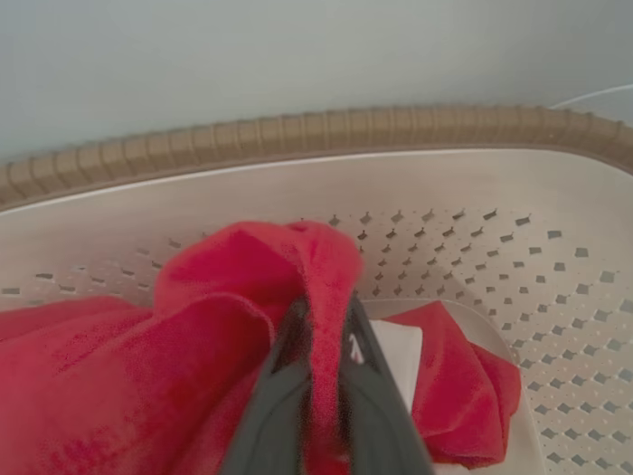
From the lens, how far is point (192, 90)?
189mm

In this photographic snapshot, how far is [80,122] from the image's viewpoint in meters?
0.19

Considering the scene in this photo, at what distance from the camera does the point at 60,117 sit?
187mm

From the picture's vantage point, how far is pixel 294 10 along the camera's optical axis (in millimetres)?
159

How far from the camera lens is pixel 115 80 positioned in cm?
17.4

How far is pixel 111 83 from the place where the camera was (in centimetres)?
17.5

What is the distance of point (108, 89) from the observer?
17.7cm

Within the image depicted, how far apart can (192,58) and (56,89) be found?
0.175 feet

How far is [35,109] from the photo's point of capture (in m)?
0.18

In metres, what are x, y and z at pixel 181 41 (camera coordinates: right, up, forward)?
(-0.048, 0.070, 0.162)

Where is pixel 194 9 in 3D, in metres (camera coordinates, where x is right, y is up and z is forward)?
(-0.040, 0.075, 0.149)

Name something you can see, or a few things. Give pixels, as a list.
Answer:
- red clothes (90, 389)
